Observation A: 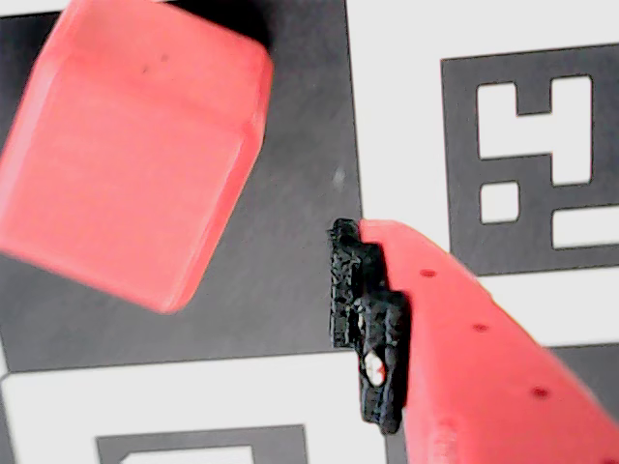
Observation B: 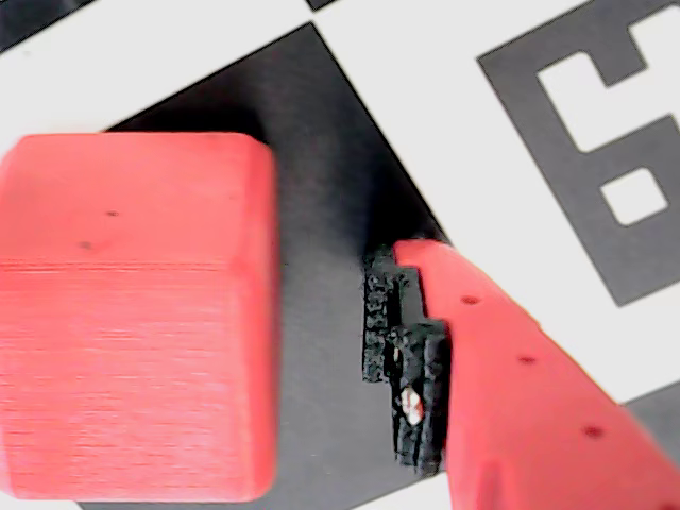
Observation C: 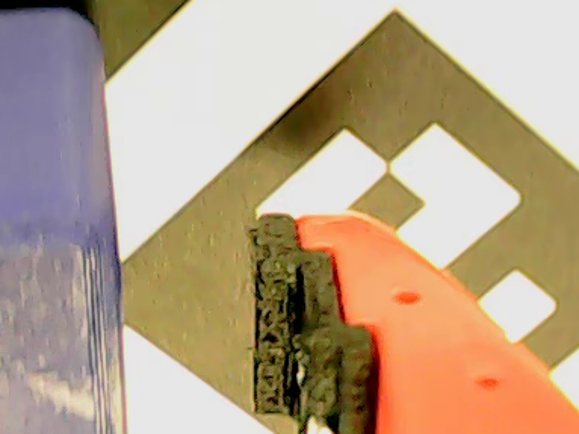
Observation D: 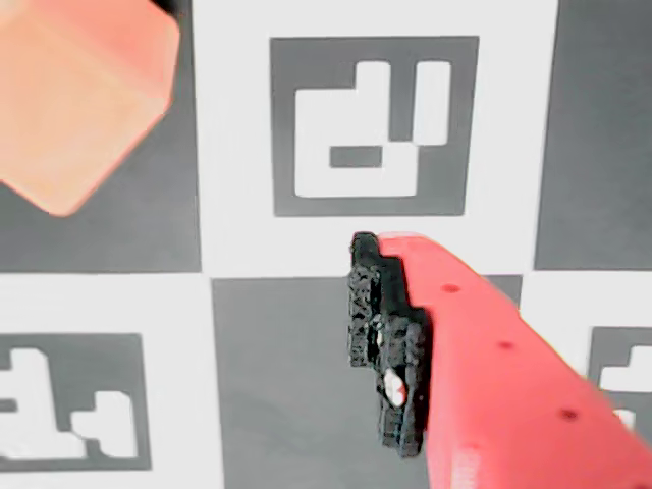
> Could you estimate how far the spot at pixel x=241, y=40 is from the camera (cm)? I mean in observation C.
8.8
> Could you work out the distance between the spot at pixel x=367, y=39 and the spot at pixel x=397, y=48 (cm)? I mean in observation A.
0.4
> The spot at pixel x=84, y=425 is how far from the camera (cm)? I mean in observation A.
9.6
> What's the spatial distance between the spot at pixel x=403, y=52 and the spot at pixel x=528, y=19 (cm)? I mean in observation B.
1.6
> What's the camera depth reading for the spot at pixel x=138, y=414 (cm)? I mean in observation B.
7.8
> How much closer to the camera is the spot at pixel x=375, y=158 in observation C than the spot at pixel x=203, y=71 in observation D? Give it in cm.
2.0
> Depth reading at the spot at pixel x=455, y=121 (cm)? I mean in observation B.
8.9
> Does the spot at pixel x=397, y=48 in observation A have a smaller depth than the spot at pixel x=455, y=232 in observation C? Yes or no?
Yes
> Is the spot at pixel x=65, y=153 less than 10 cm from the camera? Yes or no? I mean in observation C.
Yes
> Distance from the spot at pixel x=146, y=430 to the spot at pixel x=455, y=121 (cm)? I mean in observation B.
5.4
